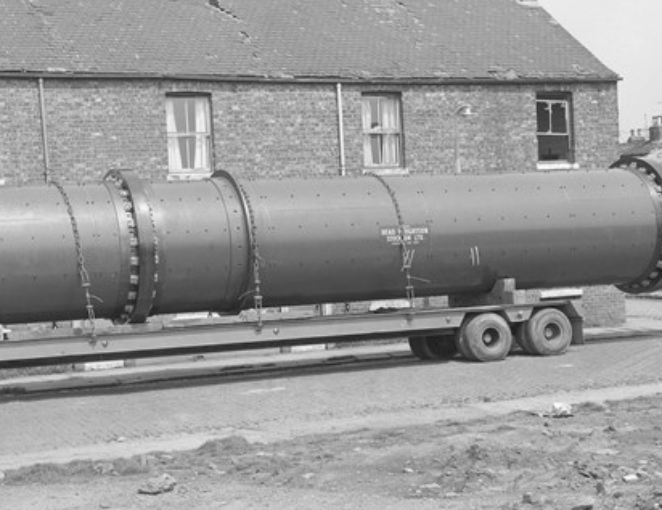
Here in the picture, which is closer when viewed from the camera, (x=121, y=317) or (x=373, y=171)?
(x=121, y=317)

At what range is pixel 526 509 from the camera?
899cm

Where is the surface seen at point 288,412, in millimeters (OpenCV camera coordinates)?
(-524, 1936, 14973)

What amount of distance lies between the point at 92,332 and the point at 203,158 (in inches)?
273

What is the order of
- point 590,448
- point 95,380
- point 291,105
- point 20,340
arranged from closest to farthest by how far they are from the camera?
point 590,448 < point 20,340 < point 95,380 < point 291,105

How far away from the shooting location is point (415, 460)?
1098cm

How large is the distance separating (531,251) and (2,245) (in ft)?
27.2

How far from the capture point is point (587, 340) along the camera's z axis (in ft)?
73.7

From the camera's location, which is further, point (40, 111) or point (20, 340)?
point (40, 111)

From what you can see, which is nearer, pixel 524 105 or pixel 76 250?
pixel 76 250

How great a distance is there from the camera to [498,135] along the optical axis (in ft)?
84.7

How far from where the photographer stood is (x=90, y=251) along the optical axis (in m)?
16.8

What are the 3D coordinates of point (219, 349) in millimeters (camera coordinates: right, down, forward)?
(-1658, 1407, 18068)

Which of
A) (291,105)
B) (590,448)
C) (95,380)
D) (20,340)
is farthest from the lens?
(291,105)

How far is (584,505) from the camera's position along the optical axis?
872 centimetres

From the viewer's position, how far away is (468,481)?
10099 mm

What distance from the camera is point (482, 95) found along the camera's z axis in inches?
1014

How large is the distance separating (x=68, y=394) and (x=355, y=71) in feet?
33.1

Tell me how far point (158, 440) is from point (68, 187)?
17.4ft

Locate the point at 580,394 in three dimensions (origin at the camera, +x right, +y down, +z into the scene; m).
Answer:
(3.19, 1.78, 15.59)

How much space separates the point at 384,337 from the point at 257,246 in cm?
268

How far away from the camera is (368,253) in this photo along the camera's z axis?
18448mm

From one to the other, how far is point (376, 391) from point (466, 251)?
3.63m
